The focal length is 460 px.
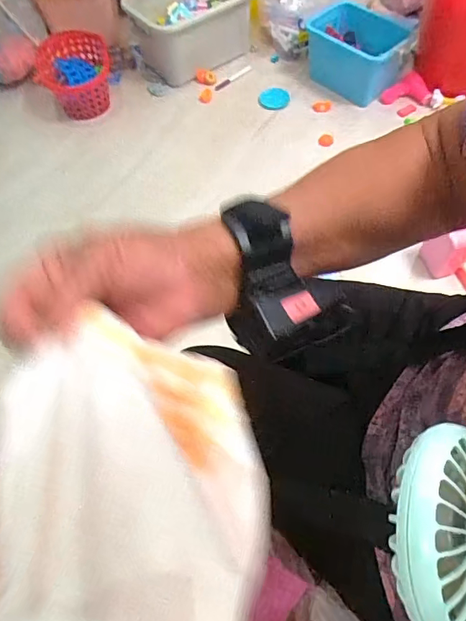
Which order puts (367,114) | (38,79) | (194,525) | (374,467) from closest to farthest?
1. (194,525)
2. (374,467)
3. (367,114)
4. (38,79)

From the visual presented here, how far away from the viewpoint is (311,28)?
4.235 ft

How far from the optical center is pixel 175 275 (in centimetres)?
24.5

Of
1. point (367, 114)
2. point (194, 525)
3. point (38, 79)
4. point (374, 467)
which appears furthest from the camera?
point (38, 79)

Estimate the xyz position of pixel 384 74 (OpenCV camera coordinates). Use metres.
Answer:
(0.409, -0.636, 1.228)

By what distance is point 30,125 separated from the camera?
131.9 centimetres

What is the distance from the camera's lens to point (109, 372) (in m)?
0.193

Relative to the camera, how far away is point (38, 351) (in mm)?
197

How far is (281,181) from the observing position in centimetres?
139.0

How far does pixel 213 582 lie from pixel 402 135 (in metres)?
0.279

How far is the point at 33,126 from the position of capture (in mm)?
1321

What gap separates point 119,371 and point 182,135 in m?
1.279

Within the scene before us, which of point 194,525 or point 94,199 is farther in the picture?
point 94,199

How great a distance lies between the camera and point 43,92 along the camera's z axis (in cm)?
129.9

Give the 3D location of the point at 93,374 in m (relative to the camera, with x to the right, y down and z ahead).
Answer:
(-0.058, 0.027, 0.191)

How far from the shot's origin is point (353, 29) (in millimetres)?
1196

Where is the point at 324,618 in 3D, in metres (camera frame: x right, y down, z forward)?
(0.076, 0.255, 0.378)

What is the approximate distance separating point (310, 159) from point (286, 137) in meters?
0.096

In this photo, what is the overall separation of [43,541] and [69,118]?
138.4 cm

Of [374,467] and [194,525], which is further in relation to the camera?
[374,467]

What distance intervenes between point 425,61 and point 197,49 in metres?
0.649

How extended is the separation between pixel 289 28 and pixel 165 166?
1.989ft

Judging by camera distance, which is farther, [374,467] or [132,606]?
[374,467]
